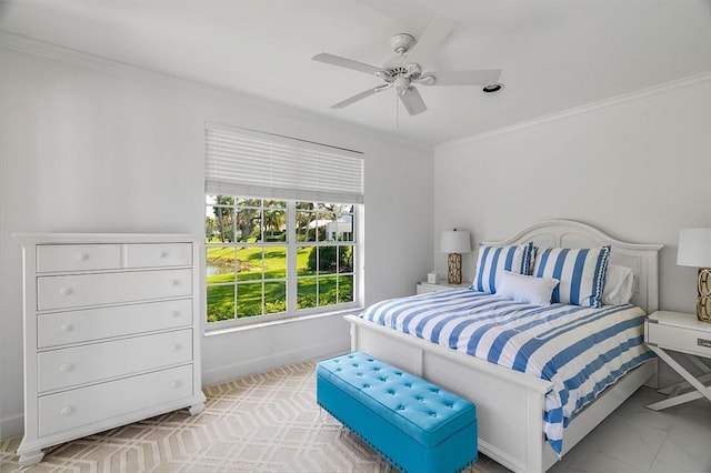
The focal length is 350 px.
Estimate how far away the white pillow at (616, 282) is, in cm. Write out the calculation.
Edges: (618, 264), (618, 305)
Real size ≈ 34.7 cm
Size in the image = 305 - 264 = 41 px
Distance from the camera = focal length · real size / size in the image = 350 · 34.7 / 41 = 296.2 cm
